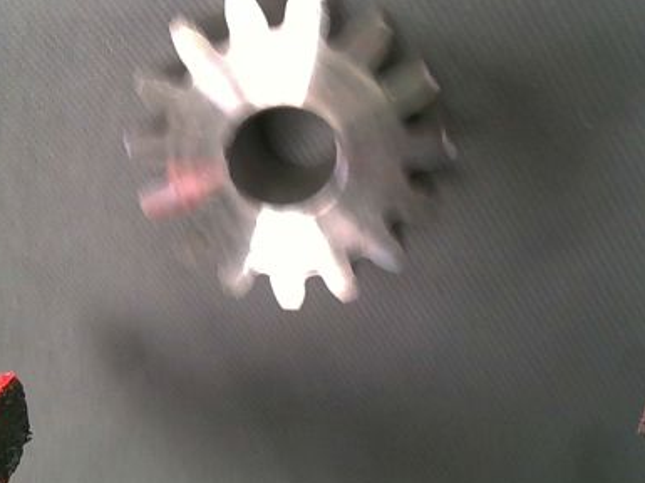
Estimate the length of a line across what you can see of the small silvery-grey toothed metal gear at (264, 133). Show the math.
Real span ≈ 3.9 cm
Edges: (149, 78), (423, 209)
Span in the image = sqrt((423 - 149)^2 + (209 - 78)^2) = 304 px
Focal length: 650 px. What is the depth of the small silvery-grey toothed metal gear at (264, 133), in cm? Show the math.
Distance from the camera = focal length * real span / span in the image = 650 * 3.9 / 304 = 8.3 cm
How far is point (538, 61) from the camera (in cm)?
9.5
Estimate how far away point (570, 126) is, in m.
0.098
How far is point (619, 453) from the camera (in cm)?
12.0
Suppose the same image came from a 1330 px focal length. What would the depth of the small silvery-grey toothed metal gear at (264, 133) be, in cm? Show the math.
Distance from the camera = focal length * real span / span in the image = 1330 * 3.9 / 304 = 17.1 cm
